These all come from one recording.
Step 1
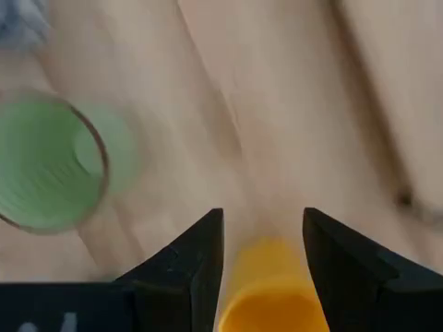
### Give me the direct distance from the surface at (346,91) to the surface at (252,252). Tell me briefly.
Roughly 17.0 cm in a straight line.

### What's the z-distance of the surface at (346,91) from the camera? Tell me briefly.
Maybe 26.8 cm.

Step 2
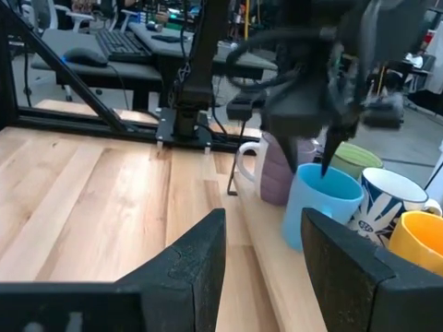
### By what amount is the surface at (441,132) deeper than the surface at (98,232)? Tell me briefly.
415.1 cm more distance.

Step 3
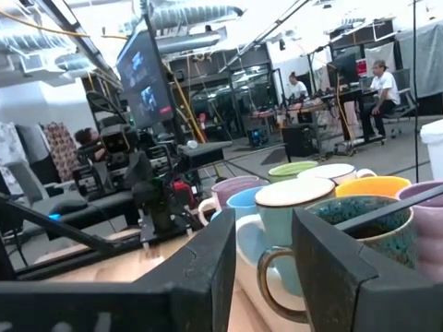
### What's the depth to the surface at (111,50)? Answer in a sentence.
The depth is 461.8 cm.

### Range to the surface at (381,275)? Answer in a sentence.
I'd estimate 5.9 cm.

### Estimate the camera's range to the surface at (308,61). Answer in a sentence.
The camera is 504.7 cm from the surface at (308,61).

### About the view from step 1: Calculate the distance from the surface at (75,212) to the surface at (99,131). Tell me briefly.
Somewhere around 10.8 cm.

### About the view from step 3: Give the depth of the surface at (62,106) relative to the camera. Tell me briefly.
487.4 cm, roughly.

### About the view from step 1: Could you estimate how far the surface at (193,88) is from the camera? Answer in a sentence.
I'd estimate 27.5 cm.

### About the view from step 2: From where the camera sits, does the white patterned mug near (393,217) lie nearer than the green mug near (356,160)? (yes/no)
Yes.

